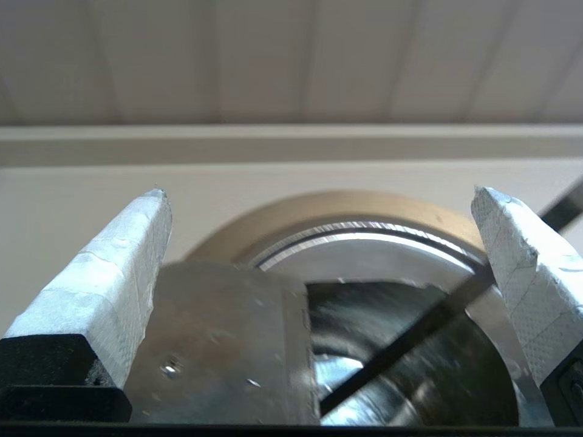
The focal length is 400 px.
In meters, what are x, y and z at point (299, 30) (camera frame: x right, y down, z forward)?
(0.006, -0.150, 0.317)

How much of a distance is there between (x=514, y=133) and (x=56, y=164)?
1.356 ft

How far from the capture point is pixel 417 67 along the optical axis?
0.348 m

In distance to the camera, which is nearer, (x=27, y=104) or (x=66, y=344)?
(x=66, y=344)

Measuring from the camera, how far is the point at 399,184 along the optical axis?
0.354 metres

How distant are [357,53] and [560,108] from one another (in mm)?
221

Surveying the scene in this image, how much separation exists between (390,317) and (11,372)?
0.234m

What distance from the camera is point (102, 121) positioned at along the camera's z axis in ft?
1.152

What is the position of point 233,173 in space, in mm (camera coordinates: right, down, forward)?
(-51, -39, 347)

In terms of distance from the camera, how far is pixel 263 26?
0.312m

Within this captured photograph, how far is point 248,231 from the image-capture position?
0.939 ft

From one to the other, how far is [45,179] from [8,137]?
0.144 feet

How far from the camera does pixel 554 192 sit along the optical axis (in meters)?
0.354

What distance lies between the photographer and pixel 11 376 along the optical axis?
0.066m

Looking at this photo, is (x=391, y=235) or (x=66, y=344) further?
(x=391, y=235)

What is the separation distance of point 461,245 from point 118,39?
1.012ft

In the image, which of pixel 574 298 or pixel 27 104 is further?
pixel 27 104

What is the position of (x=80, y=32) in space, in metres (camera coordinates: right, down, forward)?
(-0.162, -0.143, 0.301)

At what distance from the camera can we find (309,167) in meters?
0.360

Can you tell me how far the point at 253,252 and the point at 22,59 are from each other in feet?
0.796

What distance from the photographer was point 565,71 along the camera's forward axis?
36.2cm
